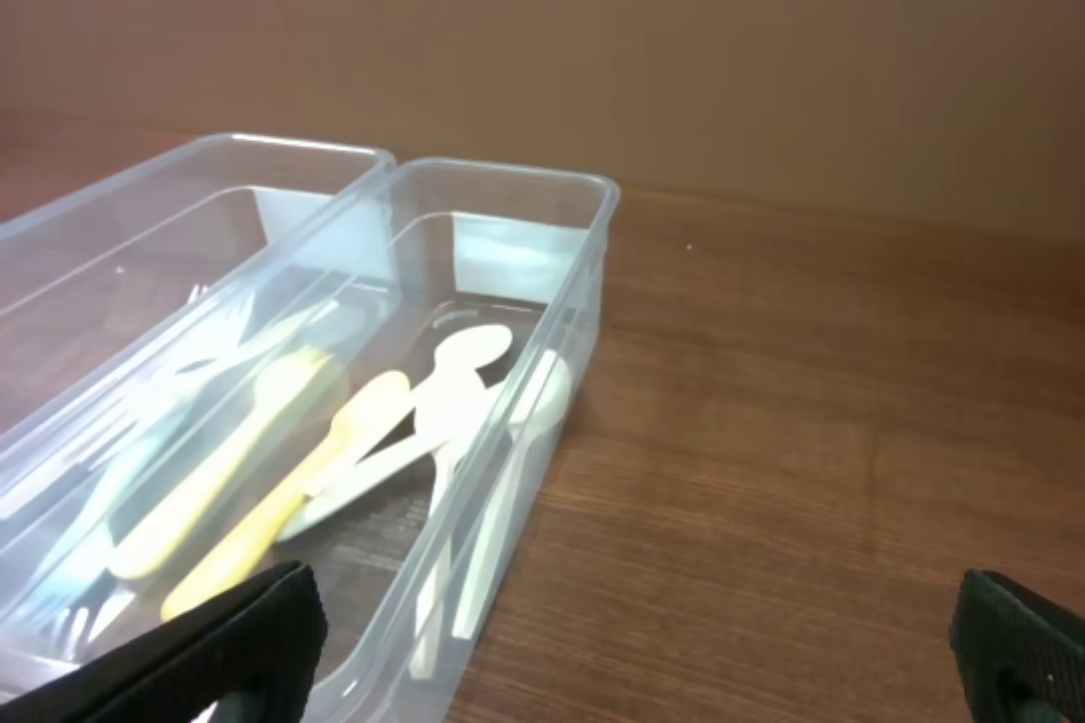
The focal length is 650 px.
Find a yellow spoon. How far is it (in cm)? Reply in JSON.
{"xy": [157, 533], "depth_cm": 28.1}
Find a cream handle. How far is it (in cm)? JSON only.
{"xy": [226, 565], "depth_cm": 25.5}
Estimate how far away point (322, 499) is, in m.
0.29
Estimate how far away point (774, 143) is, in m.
0.56
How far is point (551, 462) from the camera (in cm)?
33.3
